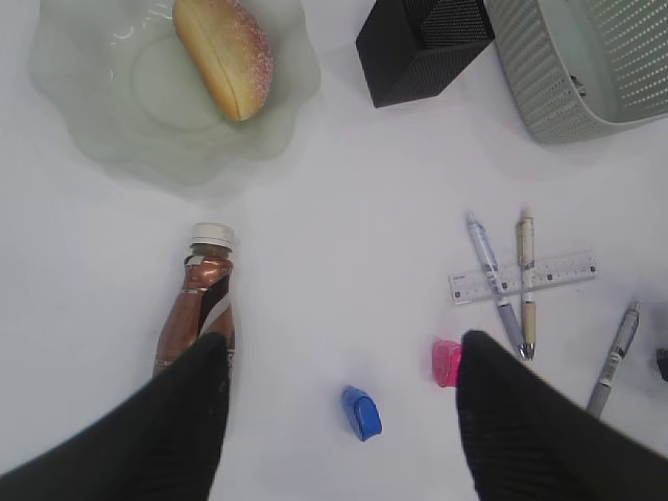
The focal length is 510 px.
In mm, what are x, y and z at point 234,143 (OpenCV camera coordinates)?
(-89, -80, 456)

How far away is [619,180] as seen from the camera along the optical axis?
21.72 inches

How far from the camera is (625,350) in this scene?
51.1 centimetres

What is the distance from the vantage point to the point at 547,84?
475 millimetres

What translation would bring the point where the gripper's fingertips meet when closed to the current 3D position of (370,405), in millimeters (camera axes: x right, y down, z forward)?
(26, 106, 293)

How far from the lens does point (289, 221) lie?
461mm

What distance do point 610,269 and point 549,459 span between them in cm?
52.1

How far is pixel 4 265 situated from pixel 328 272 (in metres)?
0.257

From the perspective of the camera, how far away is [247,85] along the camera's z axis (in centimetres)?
41.8

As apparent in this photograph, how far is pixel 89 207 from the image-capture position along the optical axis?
1.394ft

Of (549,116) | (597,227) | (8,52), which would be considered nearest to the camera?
(8,52)

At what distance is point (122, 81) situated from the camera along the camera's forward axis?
0.445 metres

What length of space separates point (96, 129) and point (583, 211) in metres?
0.467

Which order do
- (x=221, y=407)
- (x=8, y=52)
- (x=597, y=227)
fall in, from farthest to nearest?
(x=597, y=227)
(x=8, y=52)
(x=221, y=407)

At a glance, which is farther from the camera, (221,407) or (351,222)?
(351,222)

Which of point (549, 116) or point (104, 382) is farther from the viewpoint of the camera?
point (549, 116)

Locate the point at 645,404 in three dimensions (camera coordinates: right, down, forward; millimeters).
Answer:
(308, 170, 514)

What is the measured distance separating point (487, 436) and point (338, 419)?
0.362 meters

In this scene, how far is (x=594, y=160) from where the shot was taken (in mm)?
549

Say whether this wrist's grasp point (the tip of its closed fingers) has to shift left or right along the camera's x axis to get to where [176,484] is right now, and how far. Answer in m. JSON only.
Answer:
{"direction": "left", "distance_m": 0.029}

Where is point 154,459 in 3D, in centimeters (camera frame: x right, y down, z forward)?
(-2.7, 3.4, 7.7)

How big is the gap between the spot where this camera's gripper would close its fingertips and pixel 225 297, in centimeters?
29.2

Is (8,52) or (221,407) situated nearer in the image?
(221,407)

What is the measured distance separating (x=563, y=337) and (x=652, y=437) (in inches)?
5.33

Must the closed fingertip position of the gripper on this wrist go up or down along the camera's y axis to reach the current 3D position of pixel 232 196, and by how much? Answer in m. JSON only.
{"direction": "up", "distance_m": 0.064}

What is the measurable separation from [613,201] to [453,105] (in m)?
0.199

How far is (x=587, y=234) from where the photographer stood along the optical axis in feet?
1.743
